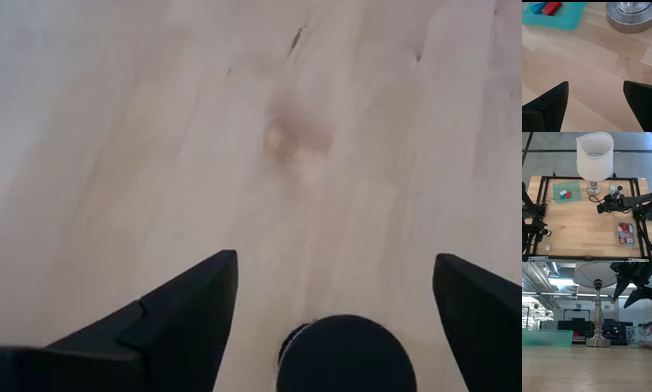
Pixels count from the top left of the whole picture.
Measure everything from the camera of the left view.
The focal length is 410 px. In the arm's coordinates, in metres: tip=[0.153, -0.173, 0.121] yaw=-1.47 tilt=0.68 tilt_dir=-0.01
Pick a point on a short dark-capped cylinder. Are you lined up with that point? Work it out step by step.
Short dark-capped cylinder: at (343, 367)
Going straight down, the gripper lands at: (295, 306)
Offset right in the image ~ 0.007 m
Offset up in the image ~ -0.027 m
Image right, in the arm's axes = (cos(yaw), sin(yaw)) = (cos(-1.47), sin(-1.47)) = (0.101, -0.995)
Image up, in the arm's axes = (-sin(yaw), cos(yaw)) = (0.995, 0.101)
Move = offset right * image right + offset up * image up = 0.007 * (0.101, -0.995) + (-0.027) * (0.995, 0.101) = (-0.026, -0.010) m
New position = tip + move = (0.153, -0.173) + (-0.026, -0.010) = (0.127, -0.183) m
Distance to move = sqrt((-0.026)**2 + (-0.010)**2) = 0.028 m
Lined up (within 0.02 m)? 0.028 >= 0.02, so no
